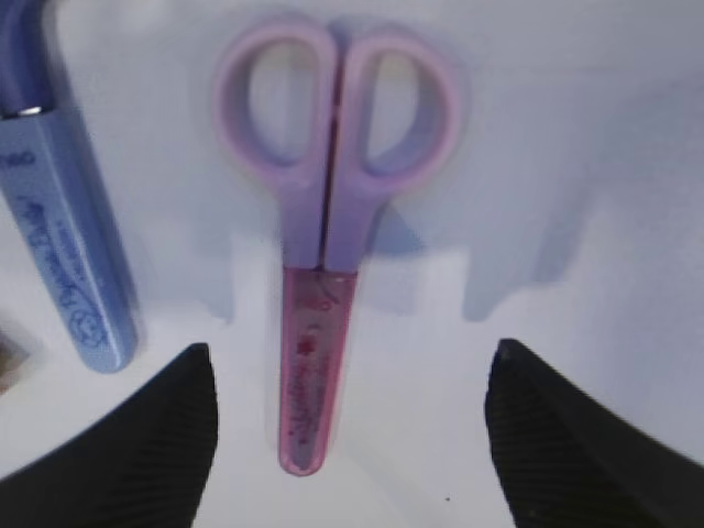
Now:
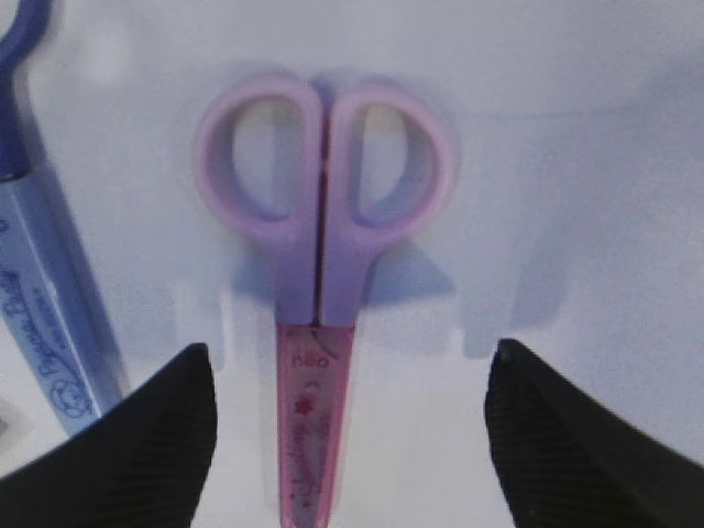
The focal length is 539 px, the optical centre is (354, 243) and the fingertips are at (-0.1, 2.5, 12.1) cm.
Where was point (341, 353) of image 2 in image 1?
[343, 299]
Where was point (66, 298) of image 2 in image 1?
[86, 230]
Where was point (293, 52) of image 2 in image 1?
out of view
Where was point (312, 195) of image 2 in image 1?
[322, 141]
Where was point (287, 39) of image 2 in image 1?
out of view
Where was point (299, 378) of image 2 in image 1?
[302, 320]
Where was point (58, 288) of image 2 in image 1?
[80, 221]
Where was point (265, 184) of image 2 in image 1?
[280, 127]
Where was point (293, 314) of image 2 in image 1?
[298, 257]
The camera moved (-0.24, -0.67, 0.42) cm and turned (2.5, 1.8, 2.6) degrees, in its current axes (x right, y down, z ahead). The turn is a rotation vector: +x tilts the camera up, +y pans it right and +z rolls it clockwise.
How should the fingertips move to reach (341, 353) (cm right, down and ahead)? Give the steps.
In image 1: (343, 299)
Lens distortion: small
Corrected for the turn = (343, 299) rotated by (-2.5, -1.8, -2.6) degrees = (329, 324)
Disparity in y = 324 - 353 = -29 px
Pixels from centre = 324 - 243 = 81 px
Depth = (focal length × move down - pixels from centre × move ahead) / disparity = (539 × (-0.67) - 81 × 0.42) / (-29) = (-361.13 - 34.02) / (-29) = -395.15 / (-29) = 13.6 cm
Right of the camera = (x - centre x) × depth / focal length = (341 - 354) × 13.6 / 539 = -0.3 cm
Down from the camera = (y - centre y) × depth / focal length = (353 - 243) × 13.6 / 539 = 2.8 cm
From the fingertips = (right, down, depth) - fingertips = (-0.3, 2.8, 13.6) - (-0.1, 2.5, 12.1) = (-0.2, 0.3, 1.5) cm
Would the fingertips close on that exact spot? maybe
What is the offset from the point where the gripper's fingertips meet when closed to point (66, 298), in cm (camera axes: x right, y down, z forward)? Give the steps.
In image 1: (86, 230)
Lens distortion: small
Corrected for the turn = (86, 230) rotated by (-2.5, -1.8, -2.6) degrees = (65, 266)
Disparity in y = 266 - 298 = -32 px
Pixels from centre = 266 - 243 = 23 px
Depth = (focal length × move down - pixels from centre × move ahead) / disparity = (539 × (-0.67) - 23 × 0.42) / (-32) = (-361.13 - 9.66) / (-32) = -370.79 / (-32) = 11.6 cm
Right of the camera = (x - centre x) × depth / focal length = (66 - 354) × 11.6 / 539 = -6.2 cm
Down from the camera = (y - centre y) × depth / focal length = (298 - 243) × 11.6 / 539 = 1.2 cm
From the fingertips = (right, down, depth) - fingertips = (-6.2, 1.2, 11.6) - (-0.1, 2.5, 12.1) = (-6.1, -1.3, -0.5) cm
Would the fingertips close on that exact spot? no
